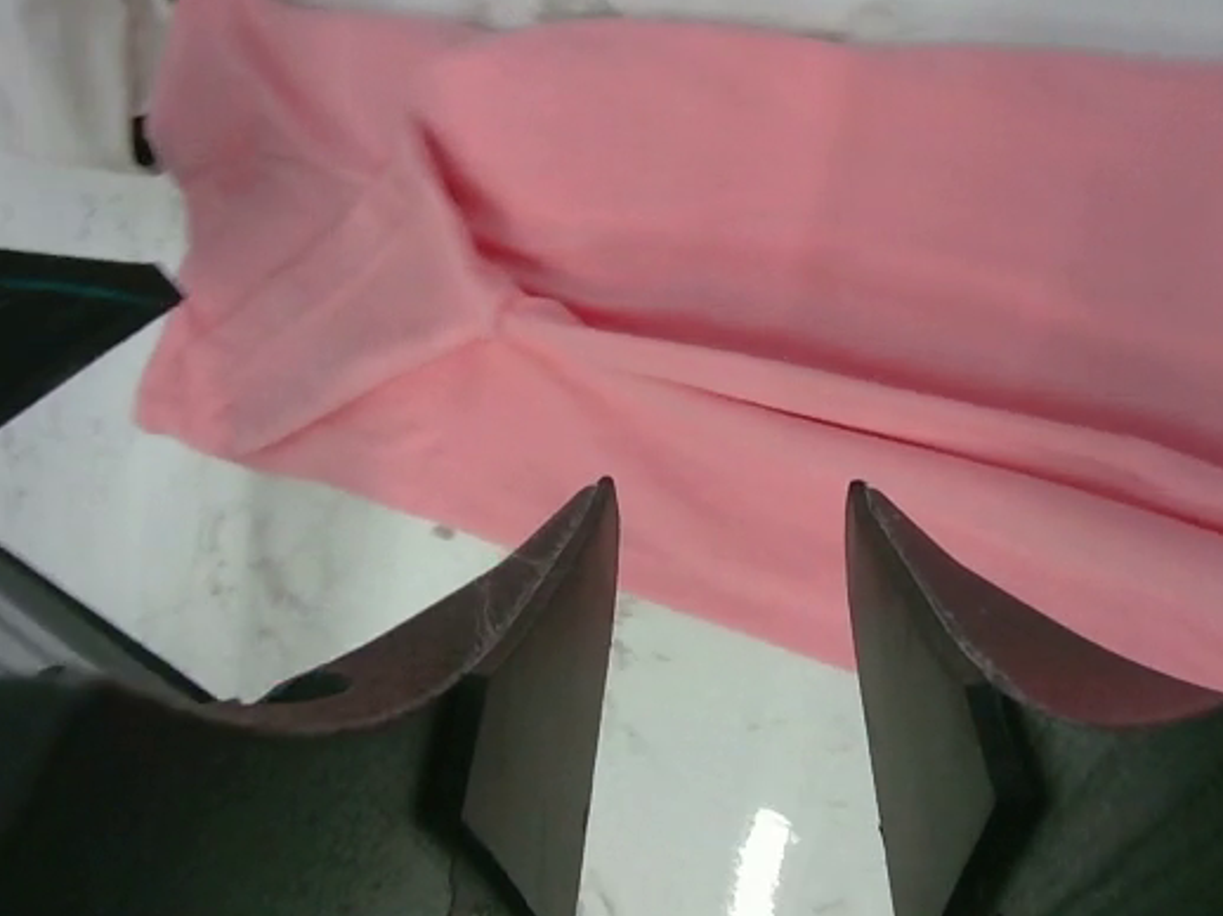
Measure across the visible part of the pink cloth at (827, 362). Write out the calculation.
Physical size ≈ 17.9 cm
Edge pixels: (804, 650), (854, 50)
Size in pixels = √((854 − 804)² + (650 − 50)²) = 602 px
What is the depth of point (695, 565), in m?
0.303
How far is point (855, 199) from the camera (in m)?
0.264
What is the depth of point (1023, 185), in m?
0.242
